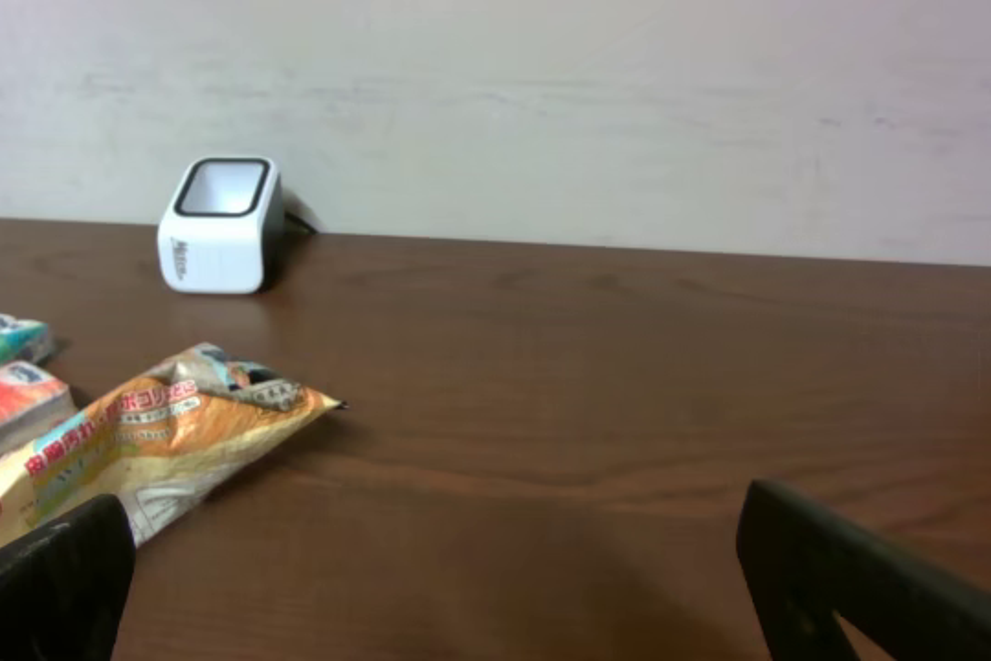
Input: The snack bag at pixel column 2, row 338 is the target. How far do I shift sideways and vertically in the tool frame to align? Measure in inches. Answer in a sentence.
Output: You'd move 11.0 inches left and 3.8 inches down.
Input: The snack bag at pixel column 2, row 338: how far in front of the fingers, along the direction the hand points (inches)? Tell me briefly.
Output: 11.0 inches along the approach axis.
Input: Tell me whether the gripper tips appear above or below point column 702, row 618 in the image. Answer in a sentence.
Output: The gripper tips appear above point column 702, row 618 in the image.
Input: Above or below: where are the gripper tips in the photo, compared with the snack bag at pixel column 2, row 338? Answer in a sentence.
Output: The gripper tips appear below the snack bag at pixel column 2, row 338 in the photo.
